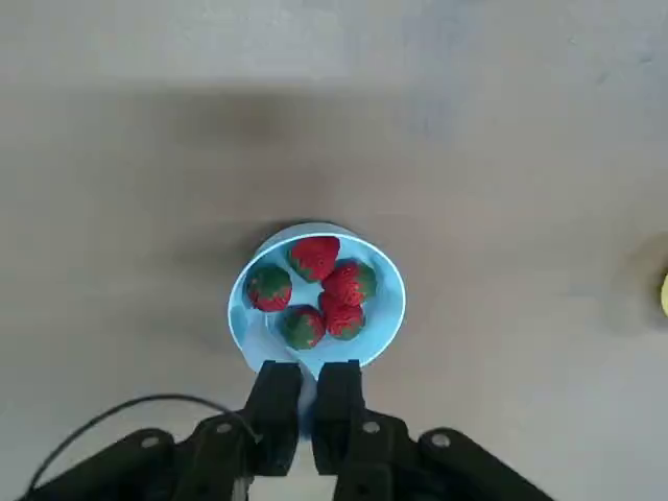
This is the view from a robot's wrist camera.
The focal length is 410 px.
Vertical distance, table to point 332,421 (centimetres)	19
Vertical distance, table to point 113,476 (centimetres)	21
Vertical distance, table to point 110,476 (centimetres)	21
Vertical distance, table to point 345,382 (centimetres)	17
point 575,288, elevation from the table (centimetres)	0
